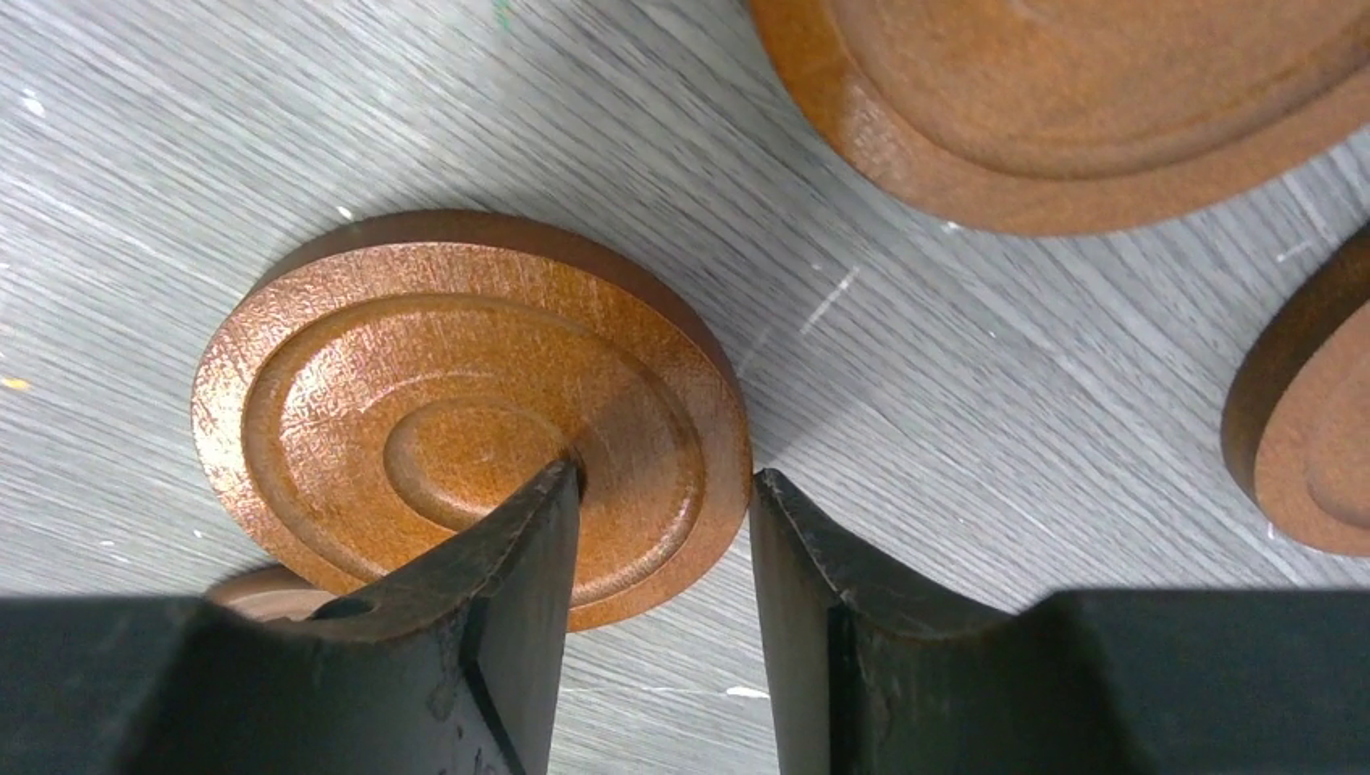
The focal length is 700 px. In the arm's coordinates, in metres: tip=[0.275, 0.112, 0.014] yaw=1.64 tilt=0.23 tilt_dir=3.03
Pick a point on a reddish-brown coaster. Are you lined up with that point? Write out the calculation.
Reddish-brown coaster: pixel (464, 347)
Spot straight below the gripper: (662, 480)
Error right in the image ≈ -0.035 m
Error up in the image ≈ 0.036 m
Image right, in the arm's axes = (cos(yaw), sin(yaw)) = (cos(1.64), sin(1.64)) = (-0.069, 0.998)
Image up, in the arm's axes = (-sin(yaw), cos(yaw)) = (-0.998, -0.069)
Move = error right × image right + error up × image up = -0.035 × (-0.069, 0.998) + 0.036 × (-0.998, -0.069) = (-0.034, -0.037) m
Target = tip + move = (0.275, 0.112) + (-0.034, -0.037) = (0.241, 0.075) m
Length of the move = √((-0.034)² + (-0.037)²) = 0.050 m
Lined up (within 0.02 m)? 0.050 ≥ 0.02, so no
